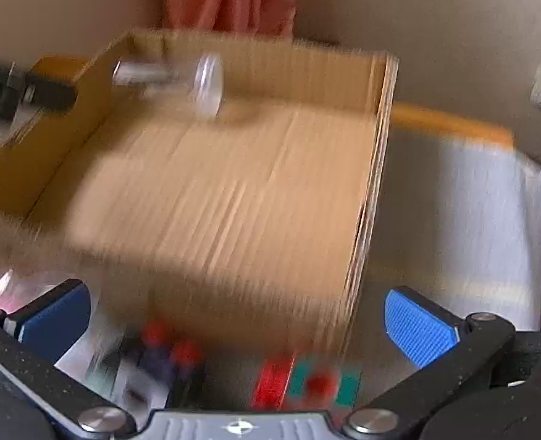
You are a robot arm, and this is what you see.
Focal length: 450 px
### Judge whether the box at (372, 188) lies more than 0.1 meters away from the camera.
yes

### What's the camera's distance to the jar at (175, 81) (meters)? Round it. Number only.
0.41

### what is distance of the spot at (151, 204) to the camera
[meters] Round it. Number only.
0.33

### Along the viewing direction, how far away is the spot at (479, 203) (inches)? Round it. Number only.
14

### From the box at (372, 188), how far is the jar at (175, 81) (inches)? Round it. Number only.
10

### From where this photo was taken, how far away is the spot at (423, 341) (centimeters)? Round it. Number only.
11

